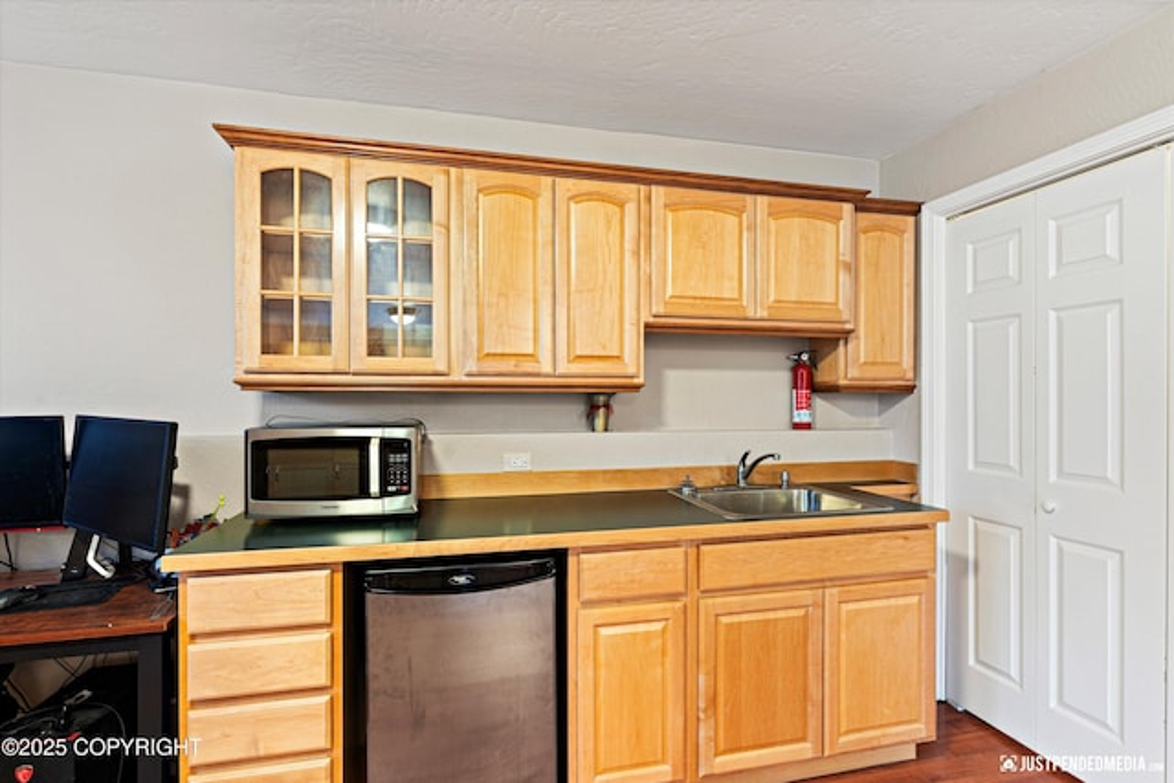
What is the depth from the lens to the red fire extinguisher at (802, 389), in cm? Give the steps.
Edge pixels: (803, 350), (802, 430)
Real span parallel to the image plane ≈ 36.6 cm
Span in pixels = sqrt((803 - 802)^2 + (430 - 350)^2) = 80 px
Focal length ≈ 610 px
Distance from the camera = focal length * real span / span in pixels = 610 * 36.6 / 80 = 279.1 cm
